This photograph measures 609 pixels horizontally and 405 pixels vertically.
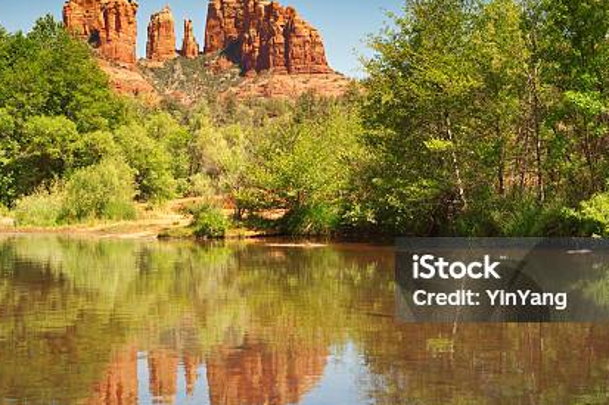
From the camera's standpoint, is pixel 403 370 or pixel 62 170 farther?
pixel 62 170

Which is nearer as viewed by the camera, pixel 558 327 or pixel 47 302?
pixel 558 327

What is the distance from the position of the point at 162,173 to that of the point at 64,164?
6.53m

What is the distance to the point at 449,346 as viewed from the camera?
38.4 ft

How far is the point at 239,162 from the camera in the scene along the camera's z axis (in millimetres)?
39439

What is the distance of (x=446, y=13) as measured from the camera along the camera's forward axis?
3011cm

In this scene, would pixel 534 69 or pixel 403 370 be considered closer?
pixel 403 370

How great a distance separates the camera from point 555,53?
83.3 ft

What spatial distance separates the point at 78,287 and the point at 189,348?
8303 mm

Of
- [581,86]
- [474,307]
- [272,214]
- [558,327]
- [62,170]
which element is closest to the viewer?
[558,327]

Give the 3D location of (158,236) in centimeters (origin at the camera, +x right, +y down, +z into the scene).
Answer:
(-728, 169, 3941)

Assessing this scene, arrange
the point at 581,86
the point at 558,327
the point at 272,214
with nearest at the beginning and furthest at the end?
the point at 558,327
the point at 581,86
the point at 272,214

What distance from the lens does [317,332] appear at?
13.4 meters

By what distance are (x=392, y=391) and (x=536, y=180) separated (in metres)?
22.7

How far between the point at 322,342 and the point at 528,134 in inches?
733

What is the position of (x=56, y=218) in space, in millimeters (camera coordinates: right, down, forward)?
(-14594, 949, 46605)

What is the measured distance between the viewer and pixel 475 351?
11358 millimetres

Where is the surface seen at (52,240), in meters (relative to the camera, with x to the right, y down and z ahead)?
(-12.15, 1.84, 38.16)

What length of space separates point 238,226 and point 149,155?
1669 centimetres

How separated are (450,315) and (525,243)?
1218 centimetres

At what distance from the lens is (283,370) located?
10.6m

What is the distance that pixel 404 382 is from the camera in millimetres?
9726

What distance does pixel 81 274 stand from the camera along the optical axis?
886 inches
